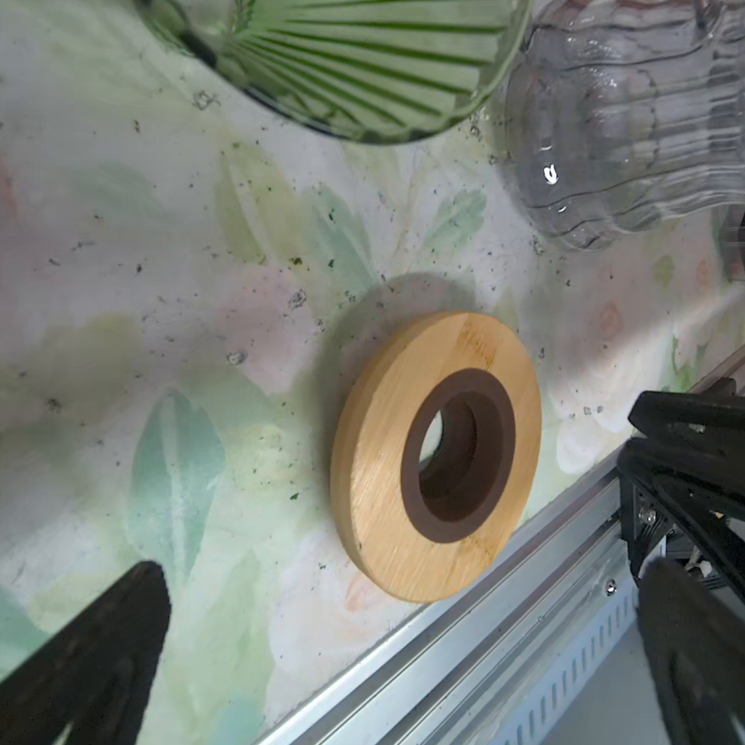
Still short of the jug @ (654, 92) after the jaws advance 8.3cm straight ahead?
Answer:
yes
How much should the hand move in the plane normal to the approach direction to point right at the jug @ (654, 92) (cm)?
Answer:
9.0cm to the right / 7.5cm up
